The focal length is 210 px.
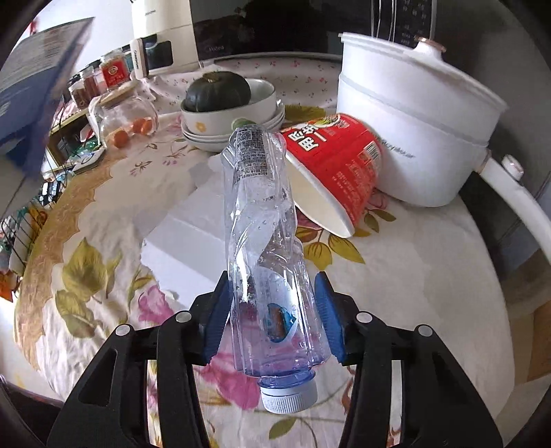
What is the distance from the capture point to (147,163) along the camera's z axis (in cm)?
30.8

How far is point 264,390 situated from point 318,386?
7.9 cm

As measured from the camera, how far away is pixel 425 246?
7.65 inches

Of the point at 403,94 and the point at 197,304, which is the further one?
the point at 403,94

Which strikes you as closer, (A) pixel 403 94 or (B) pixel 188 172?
(A) pixel 403 94

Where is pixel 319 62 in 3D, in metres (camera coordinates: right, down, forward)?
(0.087, -0.323, 0.325)

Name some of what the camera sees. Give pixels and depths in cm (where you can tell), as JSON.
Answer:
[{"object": "crushed bottle", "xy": [265, 247], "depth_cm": 11.4}, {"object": "red noodle cup", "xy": [341, 169], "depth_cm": 18.0}, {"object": "jars", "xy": [100, 78]}]

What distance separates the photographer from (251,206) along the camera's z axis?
12.2cm

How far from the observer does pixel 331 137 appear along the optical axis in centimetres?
18.8

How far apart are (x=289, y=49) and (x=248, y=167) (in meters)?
0.34

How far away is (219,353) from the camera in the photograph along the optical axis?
5.65 inches

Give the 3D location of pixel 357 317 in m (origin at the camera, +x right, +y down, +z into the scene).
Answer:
(0.033, 0.037, 0.074)

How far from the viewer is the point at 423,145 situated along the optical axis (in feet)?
0.52

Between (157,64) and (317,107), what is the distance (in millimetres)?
425

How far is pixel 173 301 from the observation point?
17.0 centimetres

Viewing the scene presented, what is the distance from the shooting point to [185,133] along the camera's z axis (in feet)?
0.94

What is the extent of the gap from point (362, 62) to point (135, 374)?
274 mm
